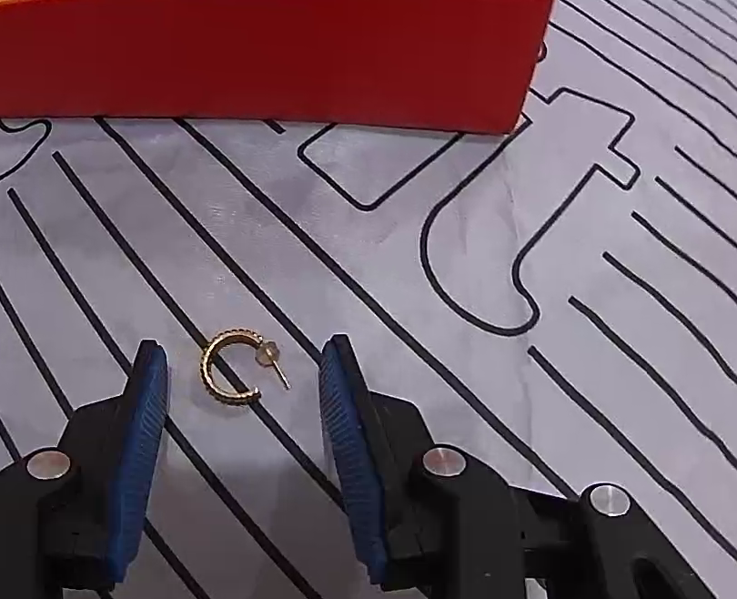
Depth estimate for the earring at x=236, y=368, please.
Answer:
130 mm
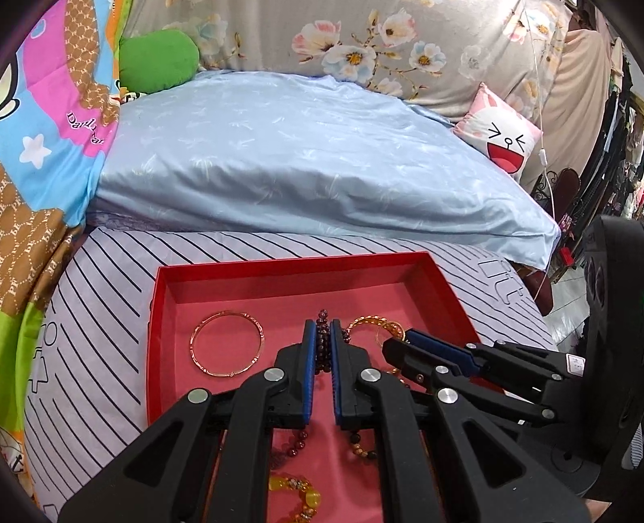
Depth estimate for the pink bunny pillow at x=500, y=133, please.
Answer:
744 mm
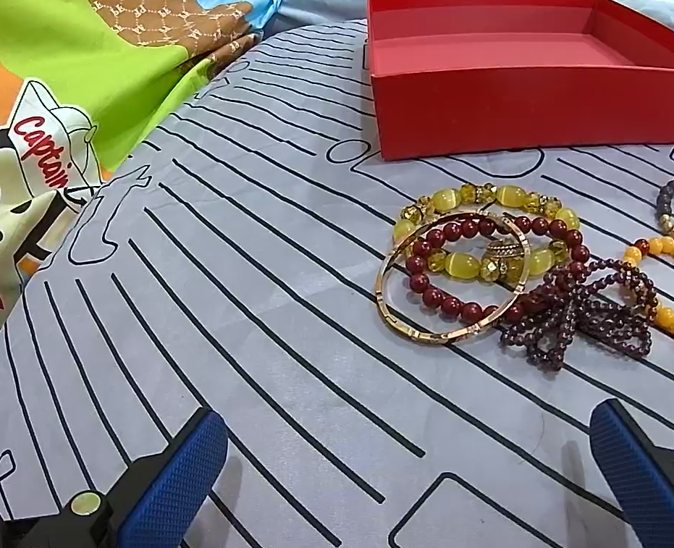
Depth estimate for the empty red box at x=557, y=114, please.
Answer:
206 mm
